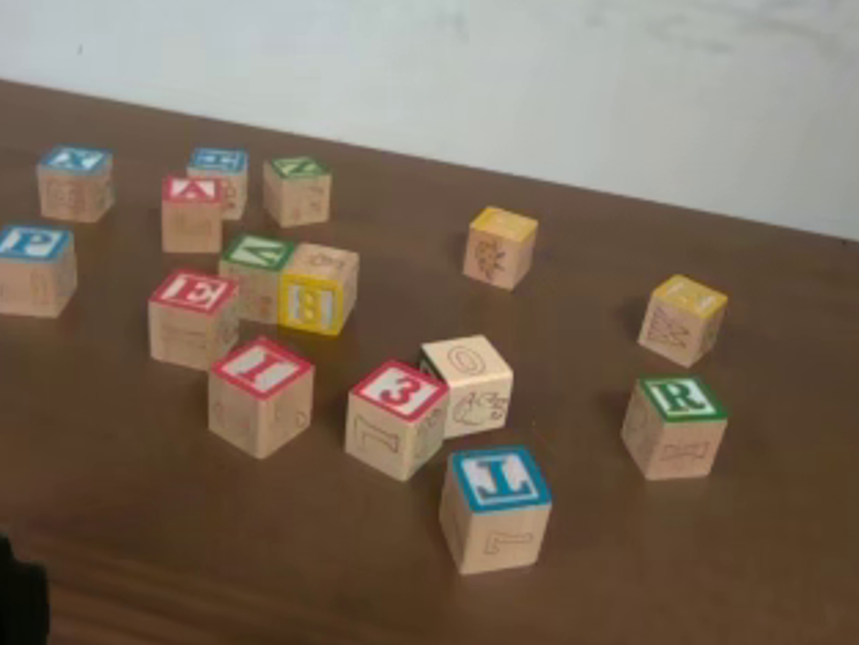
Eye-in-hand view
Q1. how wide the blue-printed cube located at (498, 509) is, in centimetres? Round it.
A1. About 4 centimetres, judging by the image.

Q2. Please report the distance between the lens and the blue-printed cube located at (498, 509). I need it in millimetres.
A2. The depth is 302 millimetres.

